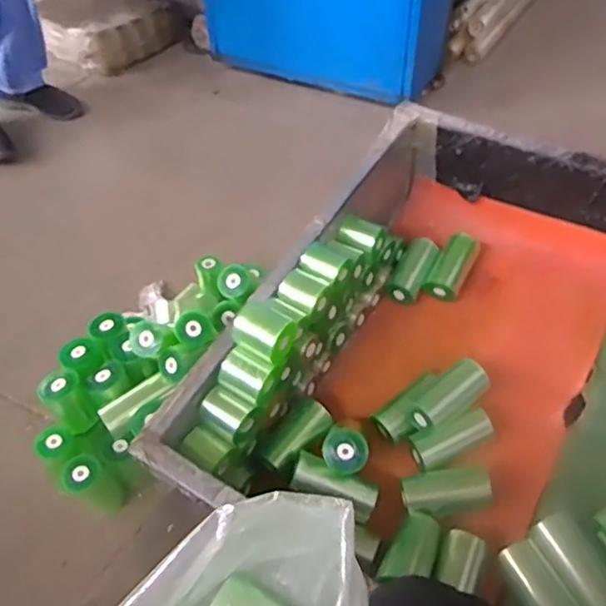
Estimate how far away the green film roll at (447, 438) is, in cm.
93.2
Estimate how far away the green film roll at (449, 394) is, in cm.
92.8
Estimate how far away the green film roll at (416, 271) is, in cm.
113.6
